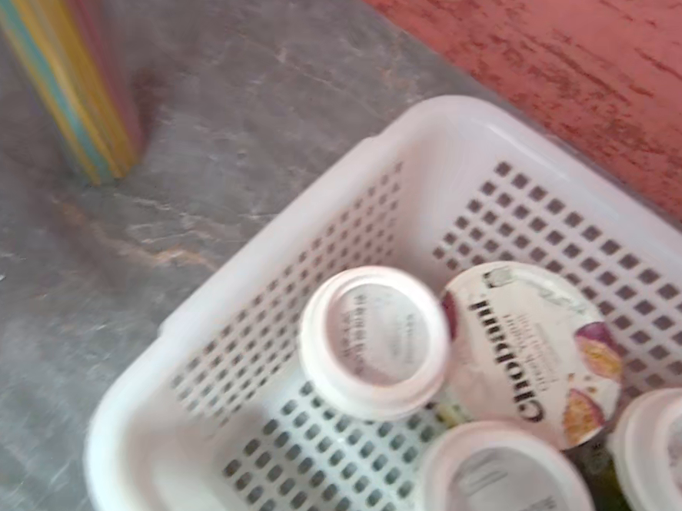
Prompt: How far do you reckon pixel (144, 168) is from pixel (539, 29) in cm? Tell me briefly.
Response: Roughly 30.6 cm in a straight line.

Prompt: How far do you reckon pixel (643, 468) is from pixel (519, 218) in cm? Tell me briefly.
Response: Roughly 12.8 cm in a straight line.

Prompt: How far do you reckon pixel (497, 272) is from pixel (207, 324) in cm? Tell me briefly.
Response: Roughly 16.7 cm in a straight line.

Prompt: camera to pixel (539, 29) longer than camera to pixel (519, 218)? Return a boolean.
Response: true

